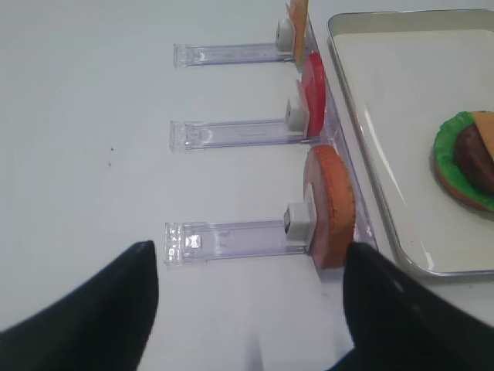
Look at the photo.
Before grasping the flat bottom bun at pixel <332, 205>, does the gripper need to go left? no
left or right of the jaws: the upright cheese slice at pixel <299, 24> right
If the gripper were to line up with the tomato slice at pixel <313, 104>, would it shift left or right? right
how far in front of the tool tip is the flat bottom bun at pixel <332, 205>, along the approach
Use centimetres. about 12.4 cm
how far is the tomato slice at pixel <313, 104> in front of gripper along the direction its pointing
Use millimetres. about 267 mm
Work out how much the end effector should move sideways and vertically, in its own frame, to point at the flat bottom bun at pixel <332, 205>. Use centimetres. 5.7 cm to the right / 4.6 cm down
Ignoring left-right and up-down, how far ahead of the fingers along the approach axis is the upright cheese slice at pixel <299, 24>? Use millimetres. about 371 mm
